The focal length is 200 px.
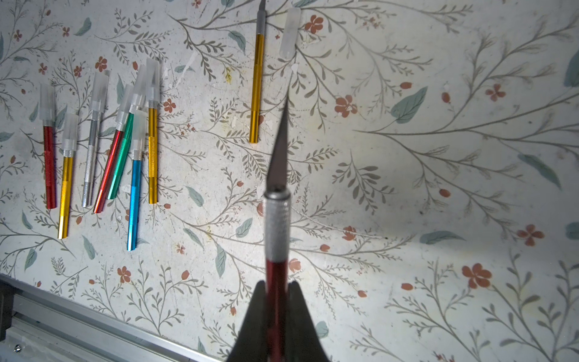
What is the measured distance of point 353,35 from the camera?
6.93 inches

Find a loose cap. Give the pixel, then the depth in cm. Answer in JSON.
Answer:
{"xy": [289, 32], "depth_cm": 18.6}

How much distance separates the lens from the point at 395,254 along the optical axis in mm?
171

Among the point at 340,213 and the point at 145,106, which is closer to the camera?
the point at 340,213

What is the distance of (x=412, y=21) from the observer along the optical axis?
0.545 feet

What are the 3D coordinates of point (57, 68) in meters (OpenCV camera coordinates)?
(-0.276, -0.126, 0.250)

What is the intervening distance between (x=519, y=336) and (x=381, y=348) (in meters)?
0.099

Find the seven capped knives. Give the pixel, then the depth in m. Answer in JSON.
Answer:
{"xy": [92, 147], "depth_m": 0.230}

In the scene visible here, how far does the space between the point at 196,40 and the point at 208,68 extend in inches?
1.23

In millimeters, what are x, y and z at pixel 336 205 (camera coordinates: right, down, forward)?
(49, 23, 181)

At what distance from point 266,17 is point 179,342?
1.056 feet

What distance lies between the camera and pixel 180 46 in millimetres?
213

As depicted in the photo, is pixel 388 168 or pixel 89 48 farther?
pixel 89 48

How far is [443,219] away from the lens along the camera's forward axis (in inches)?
6.42

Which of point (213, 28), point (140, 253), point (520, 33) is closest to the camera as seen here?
point (520, 33)

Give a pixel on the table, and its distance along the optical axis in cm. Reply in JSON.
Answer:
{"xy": [422, 194], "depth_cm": 16.6}

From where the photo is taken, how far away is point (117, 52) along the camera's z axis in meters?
0.230

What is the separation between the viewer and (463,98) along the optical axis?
6.26 inches

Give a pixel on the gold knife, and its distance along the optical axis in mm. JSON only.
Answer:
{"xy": [257, 84], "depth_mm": 189}

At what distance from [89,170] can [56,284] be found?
0.484 feet

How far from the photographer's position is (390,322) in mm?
172

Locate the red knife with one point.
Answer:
[277, 219]
